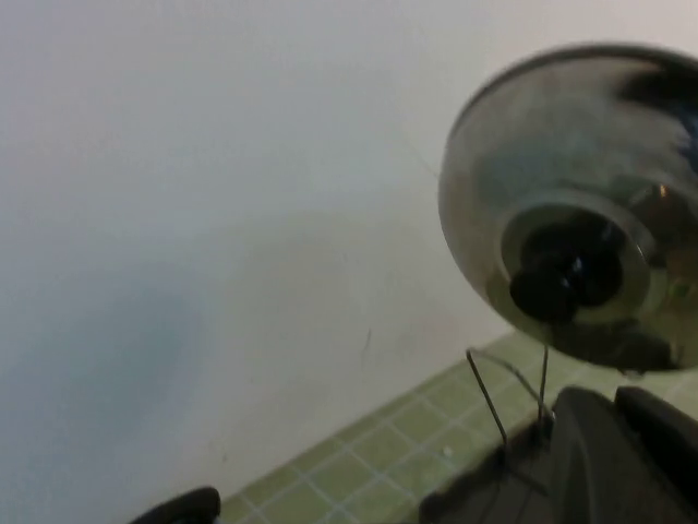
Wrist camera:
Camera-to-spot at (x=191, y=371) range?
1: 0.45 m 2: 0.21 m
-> 1: 0.45 m
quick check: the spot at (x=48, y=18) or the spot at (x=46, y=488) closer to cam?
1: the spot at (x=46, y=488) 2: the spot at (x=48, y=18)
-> 2: the spot at (x=48, y=18)
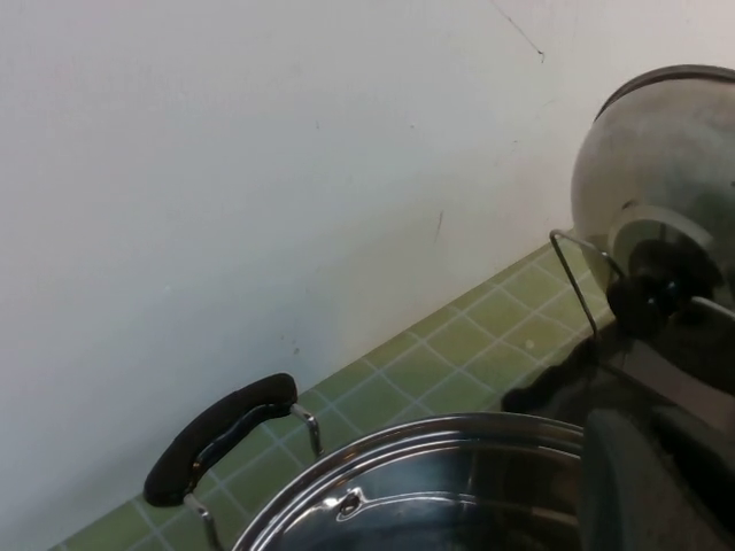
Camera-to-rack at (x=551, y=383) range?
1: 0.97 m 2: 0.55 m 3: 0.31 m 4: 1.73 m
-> 2: 0.55 m
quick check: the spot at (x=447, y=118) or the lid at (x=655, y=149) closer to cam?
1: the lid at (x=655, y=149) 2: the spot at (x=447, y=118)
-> 1: the lid at (x=655, y=149)
